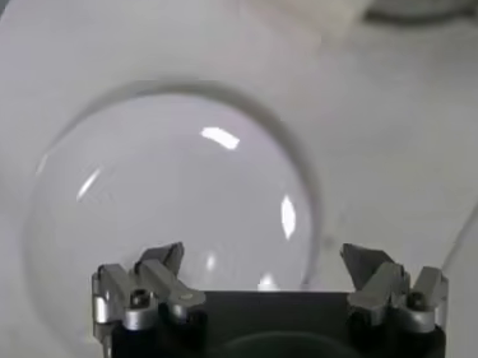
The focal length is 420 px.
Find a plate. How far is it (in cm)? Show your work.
Pixel: (177, 199)
Endpoints: (27, 239), (296, 173)
Apparent size = sqrt((296 - 27)**2 + (239 - 173)**2) = 277 px
True size ~ 29.5 cm
Distance = focal length * true size / apparent size = 420 * 29.5 / 277 = 44.7 cm
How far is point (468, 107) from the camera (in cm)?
51.5
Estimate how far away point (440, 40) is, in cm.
50.7
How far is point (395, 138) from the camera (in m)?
0.50
